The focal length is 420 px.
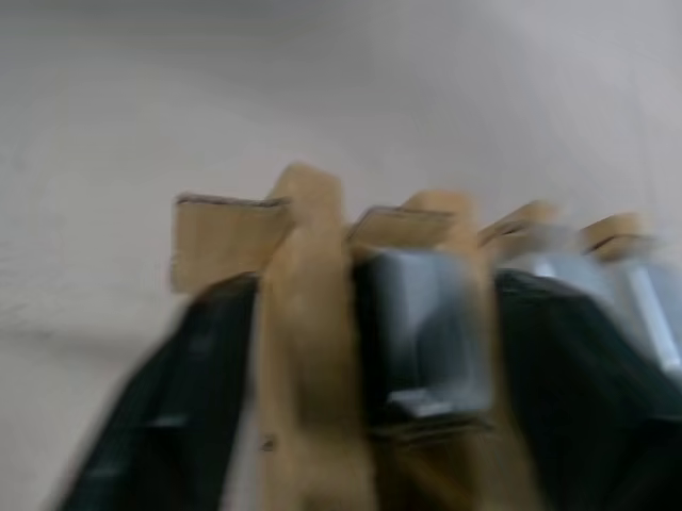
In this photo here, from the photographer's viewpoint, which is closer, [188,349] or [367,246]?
[188,349]

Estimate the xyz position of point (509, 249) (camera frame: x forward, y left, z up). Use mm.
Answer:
(122, -51, 1)

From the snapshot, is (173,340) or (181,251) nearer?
(173,340)

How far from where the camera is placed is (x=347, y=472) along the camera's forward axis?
0.261ft

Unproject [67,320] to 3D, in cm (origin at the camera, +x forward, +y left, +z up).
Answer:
(11.4, 7.2, -1.9)

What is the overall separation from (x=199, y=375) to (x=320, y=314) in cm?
3.2

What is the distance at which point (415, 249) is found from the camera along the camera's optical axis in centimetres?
10.0

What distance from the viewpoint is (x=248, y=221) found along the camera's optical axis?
97 millimetres

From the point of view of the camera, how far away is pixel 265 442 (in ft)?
0.29

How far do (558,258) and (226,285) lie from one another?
0.09 meters

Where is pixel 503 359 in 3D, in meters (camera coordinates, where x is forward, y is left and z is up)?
(0.091, -0.037, -0.023)

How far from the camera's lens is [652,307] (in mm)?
126

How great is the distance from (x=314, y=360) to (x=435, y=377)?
0.081 feet

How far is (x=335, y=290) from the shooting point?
3.71 inches

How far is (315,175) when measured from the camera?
0.11m

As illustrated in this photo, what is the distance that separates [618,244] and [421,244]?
0.08 meters

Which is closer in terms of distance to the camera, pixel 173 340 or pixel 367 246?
pixel 173 340

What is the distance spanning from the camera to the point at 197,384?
6.4 centimetres

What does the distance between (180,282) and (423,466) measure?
7.1cm

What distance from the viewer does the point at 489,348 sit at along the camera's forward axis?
9.1cm
